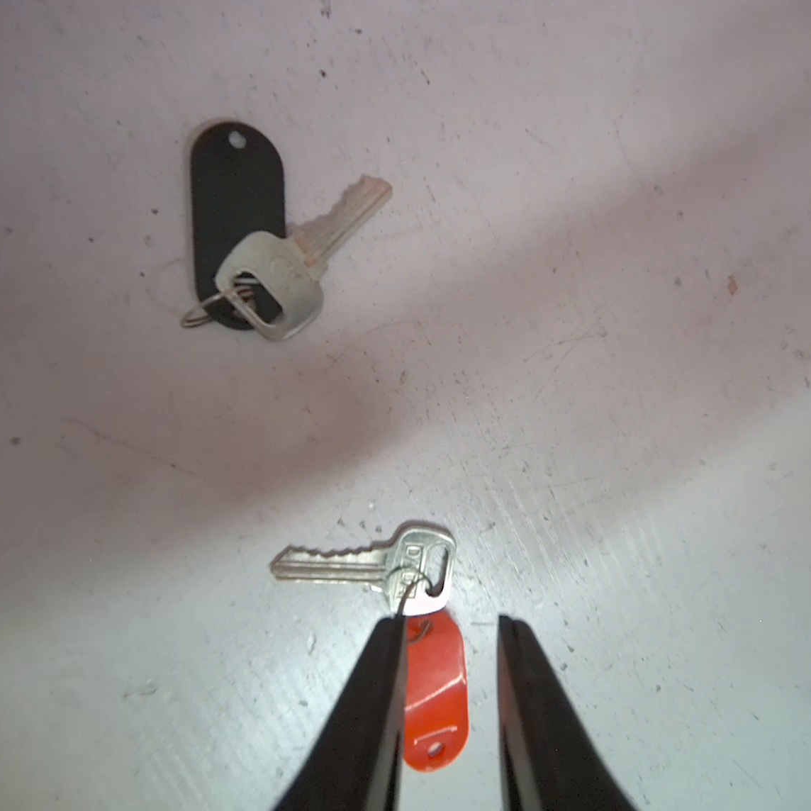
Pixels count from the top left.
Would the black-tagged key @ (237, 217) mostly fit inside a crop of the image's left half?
yes
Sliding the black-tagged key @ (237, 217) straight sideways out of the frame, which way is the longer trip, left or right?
right
